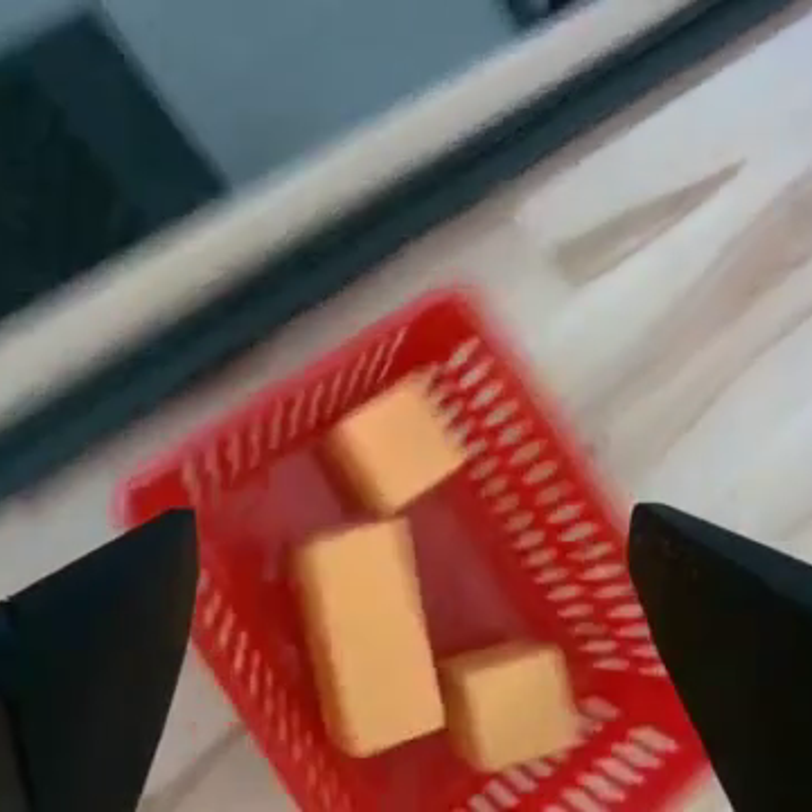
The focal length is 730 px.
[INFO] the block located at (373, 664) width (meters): 0.03
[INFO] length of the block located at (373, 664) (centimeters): 6
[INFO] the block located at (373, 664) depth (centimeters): 20
